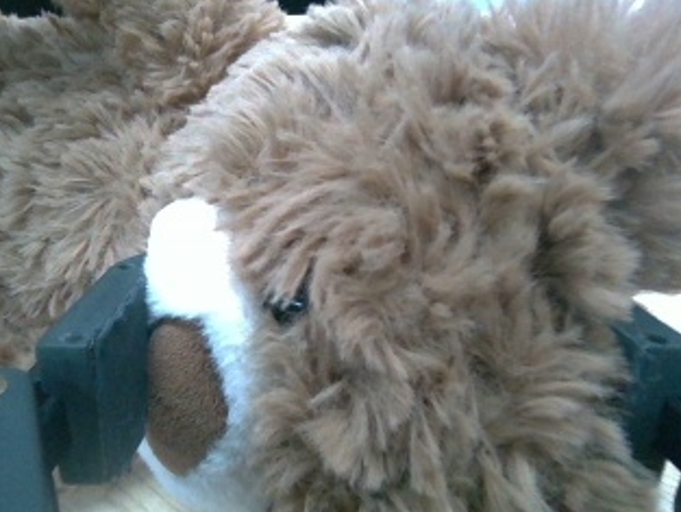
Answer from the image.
> What's the range from the camera to the spot at 327,454?
Approx. 7.2 centimeters
> How far off is the spot at 351,151 from whoever took this picture?
Approx. 8.1 centimeters
> Is the spot at 296,277 out past 15 centimeters from the camera?
No
> Is the spot at 655,238 in excess of 20 centimeters from the lens?
No
> Could you estimate how far the spot at 149,369 is from the camera?
Approx. 8.5 centimeters
